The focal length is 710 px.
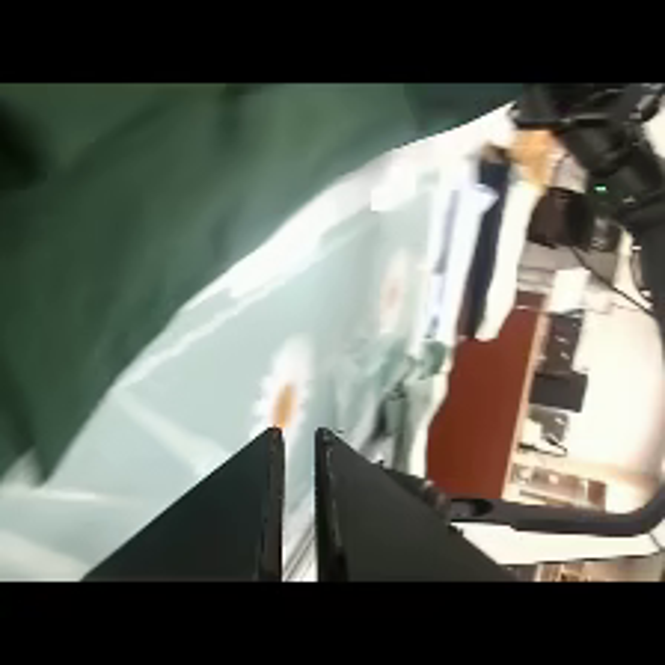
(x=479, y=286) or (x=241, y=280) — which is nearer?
(x=241, y=280)

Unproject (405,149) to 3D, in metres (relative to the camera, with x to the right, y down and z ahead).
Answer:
(0.098, -0.199, 0.731)

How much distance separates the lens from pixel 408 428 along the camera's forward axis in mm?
929

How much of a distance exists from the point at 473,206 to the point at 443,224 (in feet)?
0.75

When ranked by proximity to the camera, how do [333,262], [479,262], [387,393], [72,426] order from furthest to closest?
[479,262] > [387,393] > [333,262] > [72,426]

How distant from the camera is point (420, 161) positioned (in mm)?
799

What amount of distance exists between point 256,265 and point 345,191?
6.42 inches

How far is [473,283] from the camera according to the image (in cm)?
139.3

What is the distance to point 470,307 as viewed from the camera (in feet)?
4.65

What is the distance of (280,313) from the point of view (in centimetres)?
51.2

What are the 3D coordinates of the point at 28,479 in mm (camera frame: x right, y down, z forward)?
(-117, 56, 295)

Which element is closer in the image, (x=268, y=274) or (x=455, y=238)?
(x=268, y=274)

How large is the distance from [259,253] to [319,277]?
0.396 ft

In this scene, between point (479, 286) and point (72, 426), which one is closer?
point (72, 426)

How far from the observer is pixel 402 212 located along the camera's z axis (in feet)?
2.54

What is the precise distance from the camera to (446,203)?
3.256ft

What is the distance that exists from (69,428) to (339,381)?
41.3 centimetres

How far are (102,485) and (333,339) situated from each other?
1.092 ft

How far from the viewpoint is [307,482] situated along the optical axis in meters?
0.66

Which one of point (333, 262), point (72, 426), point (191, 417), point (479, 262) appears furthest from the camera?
point (479, 262)

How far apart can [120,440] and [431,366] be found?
0.69m

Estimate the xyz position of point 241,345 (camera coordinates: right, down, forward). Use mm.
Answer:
(-44, 1, 464)

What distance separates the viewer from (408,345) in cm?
95.2
